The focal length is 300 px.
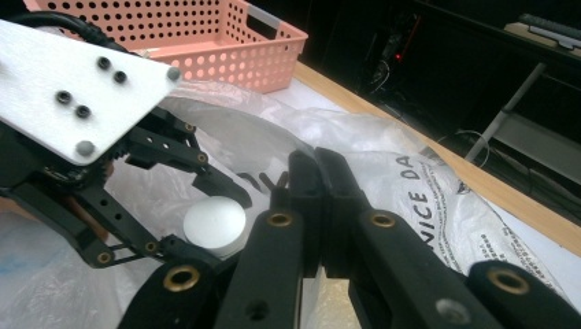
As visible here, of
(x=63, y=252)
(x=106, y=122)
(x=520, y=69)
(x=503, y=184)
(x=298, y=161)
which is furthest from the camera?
(x=520, y=69)

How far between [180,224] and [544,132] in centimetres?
164.0

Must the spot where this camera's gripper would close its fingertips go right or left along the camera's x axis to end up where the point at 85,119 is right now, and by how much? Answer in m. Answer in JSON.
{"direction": "left", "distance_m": 0.096}

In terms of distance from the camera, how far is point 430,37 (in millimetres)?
1696

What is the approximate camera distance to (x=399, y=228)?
6.9 centimetres

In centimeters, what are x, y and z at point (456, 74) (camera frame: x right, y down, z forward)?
(89.8, -48.6, 158.4)

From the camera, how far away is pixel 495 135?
143.8 centimetres

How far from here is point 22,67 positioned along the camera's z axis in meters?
0.114

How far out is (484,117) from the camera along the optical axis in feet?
4.868

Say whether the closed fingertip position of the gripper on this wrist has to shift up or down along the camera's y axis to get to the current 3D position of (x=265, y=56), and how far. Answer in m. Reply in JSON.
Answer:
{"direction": "up", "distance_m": 0.151}

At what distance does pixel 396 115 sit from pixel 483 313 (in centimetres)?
195.8

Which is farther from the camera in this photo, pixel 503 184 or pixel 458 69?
pixel 458 69

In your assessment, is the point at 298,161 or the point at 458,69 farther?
the point at 458,69

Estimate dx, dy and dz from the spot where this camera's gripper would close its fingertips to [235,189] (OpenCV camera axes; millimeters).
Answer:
(-47, 9, 95)

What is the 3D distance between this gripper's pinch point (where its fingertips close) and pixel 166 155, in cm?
10.2

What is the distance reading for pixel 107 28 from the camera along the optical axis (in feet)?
1.400

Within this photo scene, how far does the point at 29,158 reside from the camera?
0.418 ft

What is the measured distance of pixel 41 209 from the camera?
0.131 metres

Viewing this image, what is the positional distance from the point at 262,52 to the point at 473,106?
4.972ft

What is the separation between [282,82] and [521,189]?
5.637 feet

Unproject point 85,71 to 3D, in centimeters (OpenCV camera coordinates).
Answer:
(-8.7, -4.0, 12.5)

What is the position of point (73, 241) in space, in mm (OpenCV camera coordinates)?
(-103, 37, 141)

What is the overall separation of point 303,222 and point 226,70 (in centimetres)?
33.0

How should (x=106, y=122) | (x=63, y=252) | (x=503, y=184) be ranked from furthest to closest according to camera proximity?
(x=503, y=184)
(x=63, y=252)
(x=106, y=122)

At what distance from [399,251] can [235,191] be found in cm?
15.8

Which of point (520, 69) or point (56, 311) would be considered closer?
point (56, 311)

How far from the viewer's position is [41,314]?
0.184 m
